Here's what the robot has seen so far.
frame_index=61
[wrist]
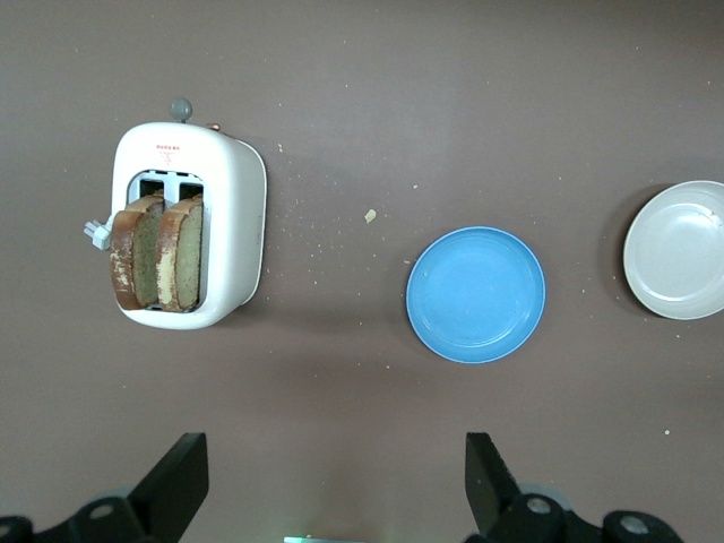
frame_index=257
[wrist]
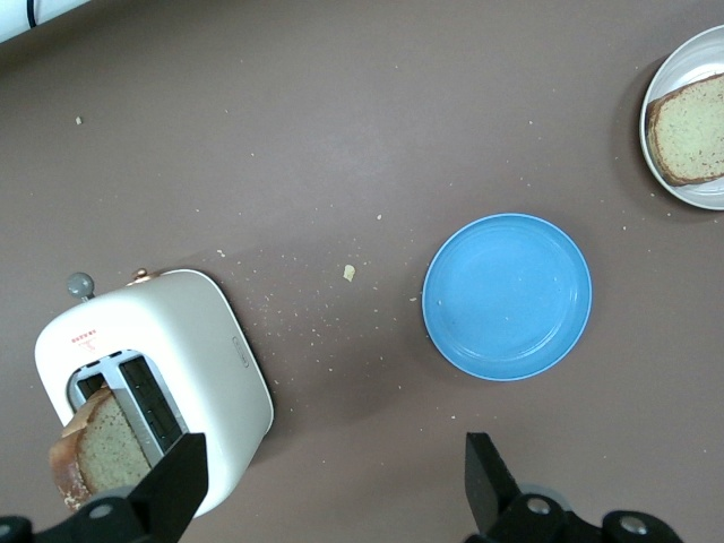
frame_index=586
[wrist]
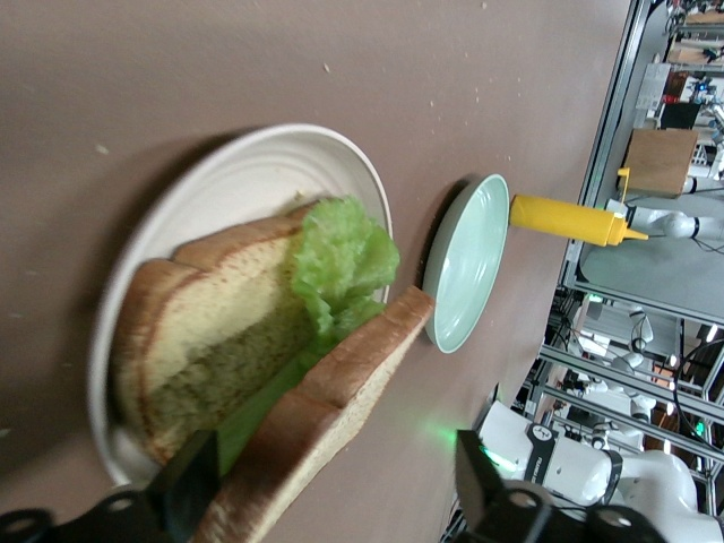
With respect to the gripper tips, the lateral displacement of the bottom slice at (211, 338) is 5.8 centimetres left.
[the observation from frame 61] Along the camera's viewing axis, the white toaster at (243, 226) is 50.6 centimetres out.
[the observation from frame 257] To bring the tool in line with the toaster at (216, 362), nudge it left.
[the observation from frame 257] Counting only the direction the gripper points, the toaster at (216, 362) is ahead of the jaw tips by 26.5 centimetres.
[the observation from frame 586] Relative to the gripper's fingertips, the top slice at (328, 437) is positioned 0.3 centimetres left, 0.3 centimetres up and 0.3 centimetres back.
